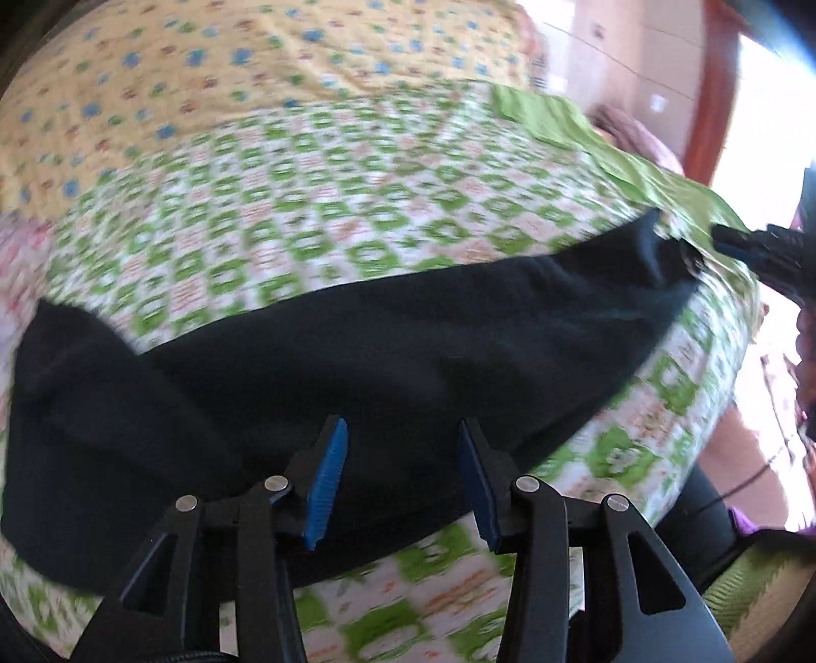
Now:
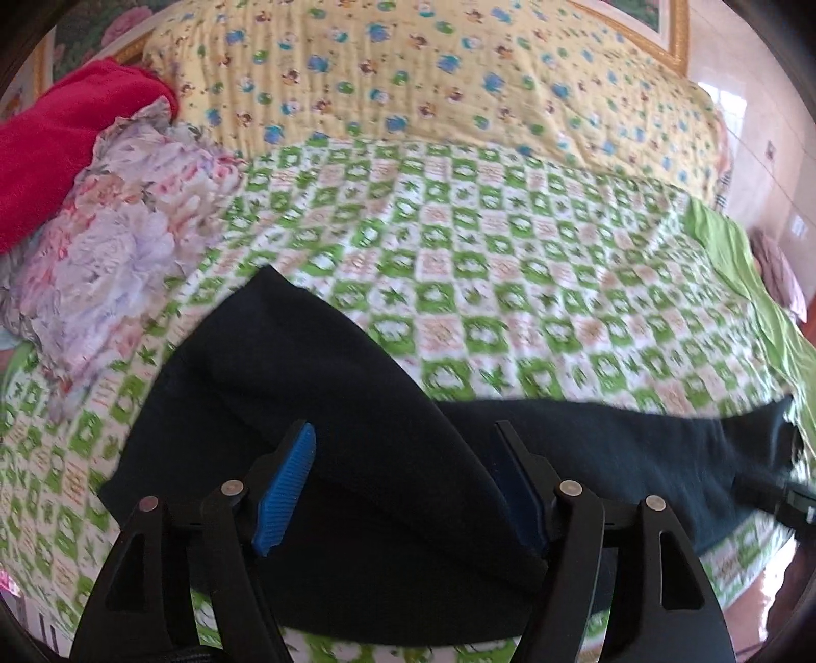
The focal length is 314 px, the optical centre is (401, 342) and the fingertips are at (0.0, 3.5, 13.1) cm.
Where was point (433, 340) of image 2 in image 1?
[181, 301]
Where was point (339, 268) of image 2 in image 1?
[119, 279]
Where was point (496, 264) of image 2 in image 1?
[249, 212]
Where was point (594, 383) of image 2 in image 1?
[351, 273]
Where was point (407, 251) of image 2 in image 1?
[169, 238]
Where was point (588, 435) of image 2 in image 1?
[313, 324]
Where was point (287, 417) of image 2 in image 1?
[63, 412]
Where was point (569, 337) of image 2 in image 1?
[321, 243]
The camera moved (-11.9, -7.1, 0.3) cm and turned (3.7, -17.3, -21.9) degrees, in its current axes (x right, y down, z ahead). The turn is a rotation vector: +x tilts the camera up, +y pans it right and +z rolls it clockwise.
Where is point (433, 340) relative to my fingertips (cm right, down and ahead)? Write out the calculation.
Match in image 1: (181, 301)
Lens distortion: too large to triangulate
Depth ≈ 26.2 cm
Right of the camera = (x - centre x) * depth / focal length = (433 - 401) * 26.2 / 314 = 2.7 cm
Down from the camera = (y - centre y) * depth / focal length = (340 - 342) * 26.2 / 314 = -0.2 cm
From the fingertips = (right, down, depth) - fingertips = (2.7, -0.2, 26.2) - (0.0, 3.5, 13.1) = (2.7, -3.7, 13.1) cm
Between the fingers? no
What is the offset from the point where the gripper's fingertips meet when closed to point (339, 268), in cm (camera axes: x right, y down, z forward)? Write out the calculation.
Match in image 1: (119, 279)
Lens distortion: too large to triangulate
Depth ≈ 31.1 cm
Right of the camera ≈ -6.3 cm
Down from the camera ≈ -7.6 cm
From the fingertips = (right, down, depth) - fingertips = (-6.3, -7.6, 31.1) - (0.0, 3.5, 13.1) = (-6.3, -11.1, 18.0) cm
Between the fingers? no
